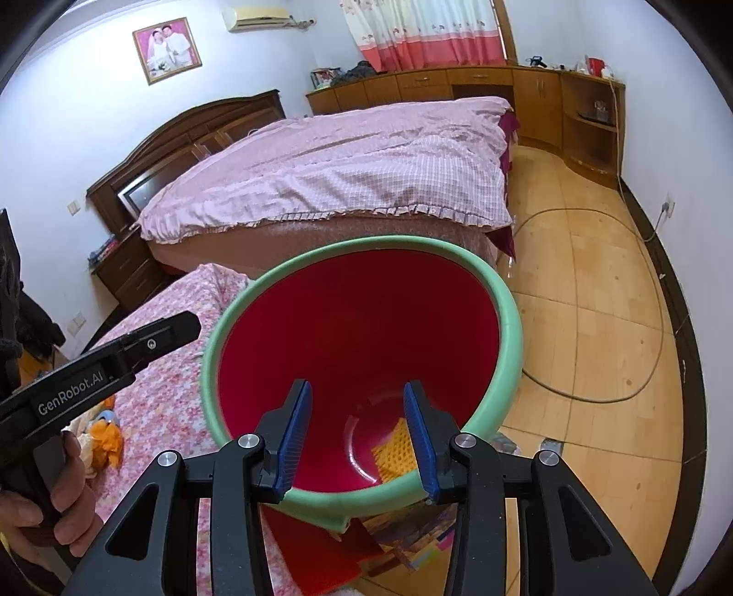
Q1. Along the viewing direction, how far away is the spot at (335, 85)? Round it.
A1. Roughly 93 inches

Q2. Estimate depth: the spot at (183, 192). Round it.
A2. Roughly 53 inches

Q3. What depth does the camera see the spot at (429, 198) at? Round it.
A3. Roughly 20 inches

